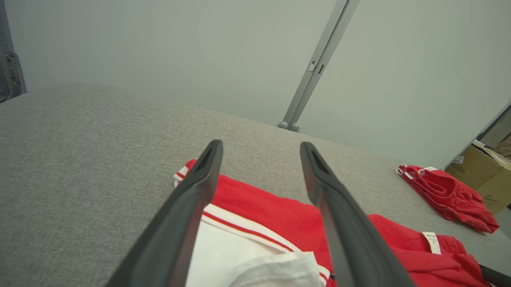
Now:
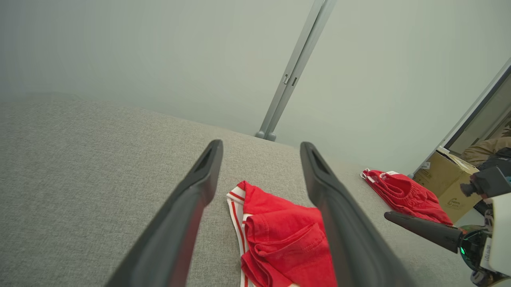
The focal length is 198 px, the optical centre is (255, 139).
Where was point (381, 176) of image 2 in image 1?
[419, 172]
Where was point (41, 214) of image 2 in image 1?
[77, 211]
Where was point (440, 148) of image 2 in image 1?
[475, 141]
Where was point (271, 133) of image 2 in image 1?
[295, 123]
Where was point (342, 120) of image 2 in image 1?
[371, 110]
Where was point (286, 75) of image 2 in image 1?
[313, 62]
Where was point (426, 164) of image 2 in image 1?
[459, 158]
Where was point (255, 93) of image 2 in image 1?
[280, 81]
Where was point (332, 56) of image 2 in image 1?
[364, 41]
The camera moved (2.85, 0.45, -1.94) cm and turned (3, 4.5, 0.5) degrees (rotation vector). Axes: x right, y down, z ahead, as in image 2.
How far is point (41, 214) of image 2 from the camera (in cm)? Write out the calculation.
Same point in image 1: (77, 211)
Lens distortion: too large to triangulate
Estimated depth ≈ 17.0 cm
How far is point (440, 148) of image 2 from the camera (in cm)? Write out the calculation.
Same point in image 1: (475, 141)
Lens distortion: too large to triangulate
Estimated depth ≈ 111.1 cm
